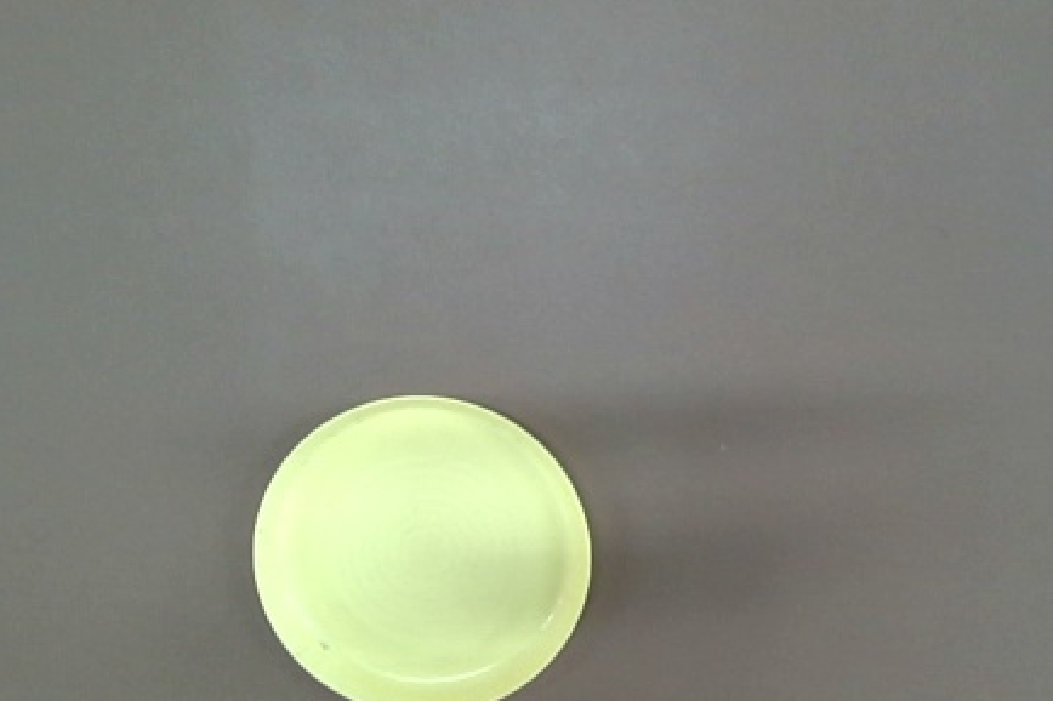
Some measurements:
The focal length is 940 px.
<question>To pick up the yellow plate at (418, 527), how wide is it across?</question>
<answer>It measures about 7.2 inches.</answer>
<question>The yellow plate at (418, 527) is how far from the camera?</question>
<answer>About 20.9 inches.</answer>
